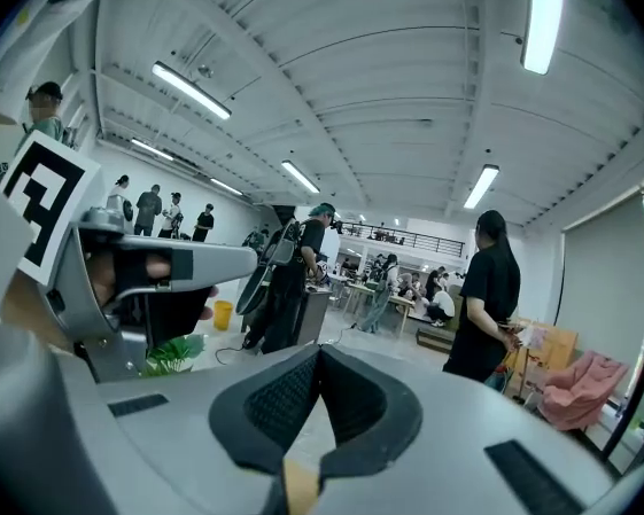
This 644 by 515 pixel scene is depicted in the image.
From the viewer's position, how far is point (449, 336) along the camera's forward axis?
301.8 cm

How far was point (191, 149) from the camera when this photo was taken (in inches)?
129.49

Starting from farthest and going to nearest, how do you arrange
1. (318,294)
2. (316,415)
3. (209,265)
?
(318,294), (316,415), (209,265)

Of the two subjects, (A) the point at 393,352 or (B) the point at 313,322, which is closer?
(B) the point at 313,322

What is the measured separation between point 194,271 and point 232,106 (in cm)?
312.2

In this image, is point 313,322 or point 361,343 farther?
point 361,343

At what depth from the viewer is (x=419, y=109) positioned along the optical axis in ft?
4.586

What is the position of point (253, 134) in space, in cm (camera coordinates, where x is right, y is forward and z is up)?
(-121.4, 258.2, 218.1)

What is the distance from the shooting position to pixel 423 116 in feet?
4.823

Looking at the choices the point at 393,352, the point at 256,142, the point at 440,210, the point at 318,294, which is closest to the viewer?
the point at 318,294

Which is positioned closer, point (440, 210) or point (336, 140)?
point (336, 140)

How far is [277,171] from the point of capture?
12.828 ft

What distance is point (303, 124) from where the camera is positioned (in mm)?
2026

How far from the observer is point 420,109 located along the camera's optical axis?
4.562ft

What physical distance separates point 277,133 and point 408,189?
2664 millimetres

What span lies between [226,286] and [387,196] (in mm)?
3983

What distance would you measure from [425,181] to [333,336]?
306.3 centimetres

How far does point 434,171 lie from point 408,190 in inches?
34.65

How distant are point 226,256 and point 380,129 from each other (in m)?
2.571

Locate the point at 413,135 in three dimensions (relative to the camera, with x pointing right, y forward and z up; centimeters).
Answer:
(117.8, 181.2, 156.0)

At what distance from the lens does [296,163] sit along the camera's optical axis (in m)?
3.352

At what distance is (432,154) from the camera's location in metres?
2.006

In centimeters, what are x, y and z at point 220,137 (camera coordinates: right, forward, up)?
(-187.5, 258.2, 225.5)
